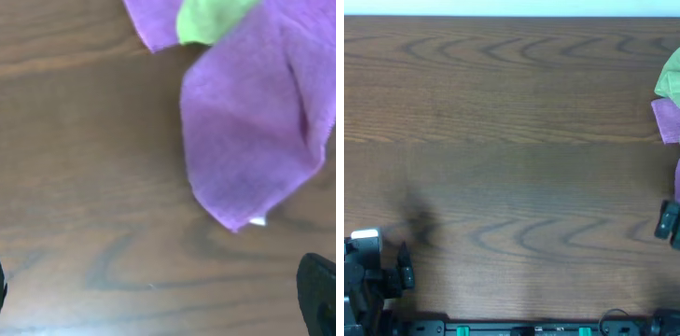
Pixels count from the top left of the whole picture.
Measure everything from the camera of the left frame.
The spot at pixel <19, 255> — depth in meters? 0.262 m.
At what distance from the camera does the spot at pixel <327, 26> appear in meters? 0.265 m.
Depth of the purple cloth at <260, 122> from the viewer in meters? 0.288 m.
